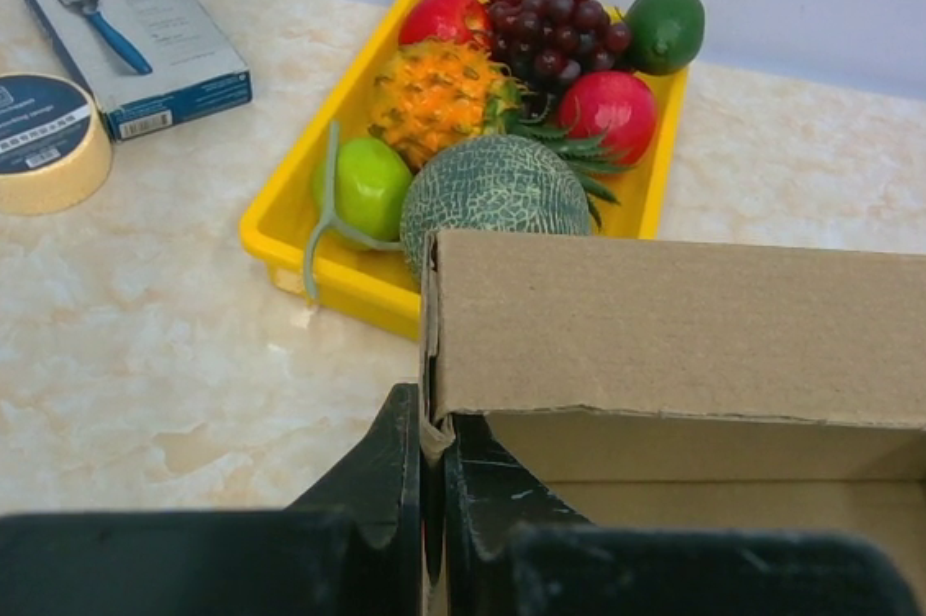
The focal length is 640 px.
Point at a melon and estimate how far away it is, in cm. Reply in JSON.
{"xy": [492, 182], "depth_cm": 35.0}
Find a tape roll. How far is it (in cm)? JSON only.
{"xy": [22, 141], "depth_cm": 42.1}
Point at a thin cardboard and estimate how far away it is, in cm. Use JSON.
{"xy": [680, 384], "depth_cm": 10.0}
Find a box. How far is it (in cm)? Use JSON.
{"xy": [153, 56], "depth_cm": 48.8}
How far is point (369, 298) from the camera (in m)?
0.378
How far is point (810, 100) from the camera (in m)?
0.648
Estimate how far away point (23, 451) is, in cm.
35.7
